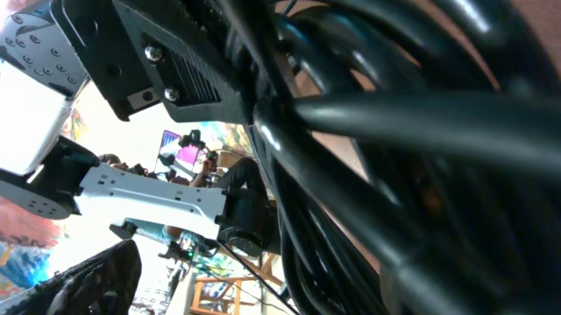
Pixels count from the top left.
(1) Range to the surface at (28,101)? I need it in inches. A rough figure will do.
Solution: 10
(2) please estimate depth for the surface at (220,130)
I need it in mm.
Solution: 2735
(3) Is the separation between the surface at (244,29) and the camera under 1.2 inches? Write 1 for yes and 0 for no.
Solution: 0
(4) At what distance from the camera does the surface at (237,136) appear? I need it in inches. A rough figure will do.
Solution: 109
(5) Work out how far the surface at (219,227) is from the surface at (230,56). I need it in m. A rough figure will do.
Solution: 0.35
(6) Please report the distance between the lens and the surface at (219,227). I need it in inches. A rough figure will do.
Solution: 16
